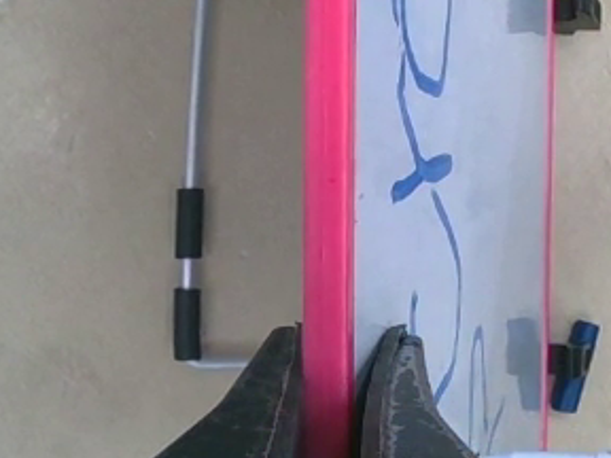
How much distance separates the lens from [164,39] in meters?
0.346

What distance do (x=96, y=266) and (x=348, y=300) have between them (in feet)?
0.778

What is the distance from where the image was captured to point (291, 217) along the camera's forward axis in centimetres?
36.4

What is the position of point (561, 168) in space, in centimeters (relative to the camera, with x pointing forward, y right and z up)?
(40.3, 11.6, 2.7)

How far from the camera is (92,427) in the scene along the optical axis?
0.344m

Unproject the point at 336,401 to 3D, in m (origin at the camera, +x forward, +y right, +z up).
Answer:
(0.117, 0.004, -0.022)

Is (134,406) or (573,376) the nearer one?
(134,406)

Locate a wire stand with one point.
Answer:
(194, 141)

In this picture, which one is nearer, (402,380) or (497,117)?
(402,380)

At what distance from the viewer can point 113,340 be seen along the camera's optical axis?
0.345m

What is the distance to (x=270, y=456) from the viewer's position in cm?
9.3

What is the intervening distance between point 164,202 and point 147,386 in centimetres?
6.9

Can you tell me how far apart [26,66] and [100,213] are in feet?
0.190

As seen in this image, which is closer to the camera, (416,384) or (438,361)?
(416,384)

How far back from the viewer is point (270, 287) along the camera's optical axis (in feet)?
1.189

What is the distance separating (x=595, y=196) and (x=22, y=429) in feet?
0.849

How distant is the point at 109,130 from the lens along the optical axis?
34.2 cm

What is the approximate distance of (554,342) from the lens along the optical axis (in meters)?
0.406
